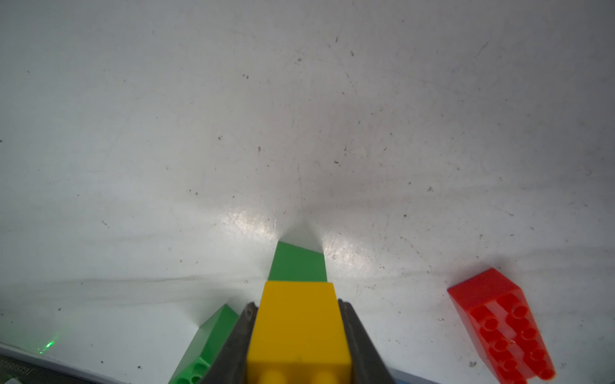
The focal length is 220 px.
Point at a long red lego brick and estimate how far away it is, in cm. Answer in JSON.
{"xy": [490, 300], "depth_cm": 12.4}
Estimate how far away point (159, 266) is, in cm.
14.7
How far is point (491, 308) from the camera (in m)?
0.12
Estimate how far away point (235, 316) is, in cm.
15.3
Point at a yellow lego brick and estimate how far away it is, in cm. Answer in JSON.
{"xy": [298, 351], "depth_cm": 6.5}
